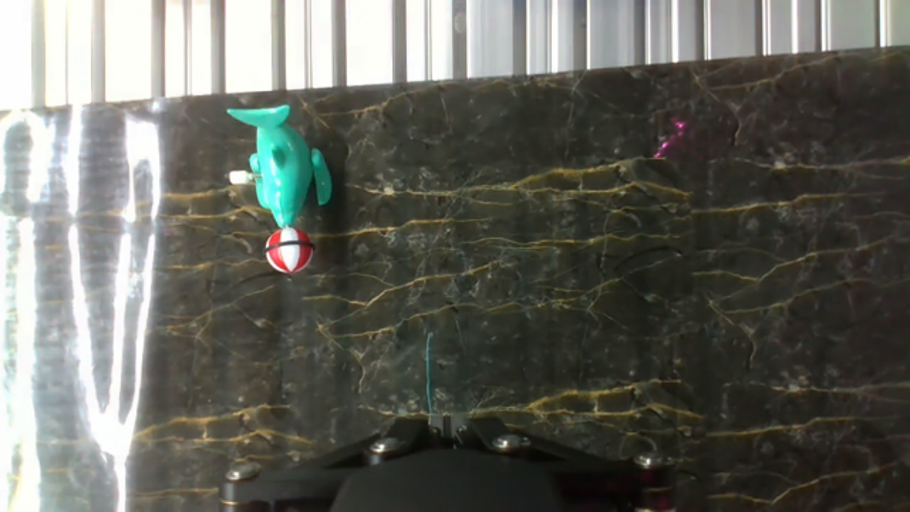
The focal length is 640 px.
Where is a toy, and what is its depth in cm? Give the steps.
Pixel: (289, 165)
Opposite edges: (257, 193), (323, 160)
Size in pixels = √((323 - 257)² + (193 - 160)²) = 74 px
Actual size ≈ 4.8 cm
Distance from the camera = focal length × actual size / size in pixels = 640 × 4.8 / 74 = 41.5 cm
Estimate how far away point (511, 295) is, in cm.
42.8
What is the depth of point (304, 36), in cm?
43.1
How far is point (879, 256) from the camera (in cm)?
42.7
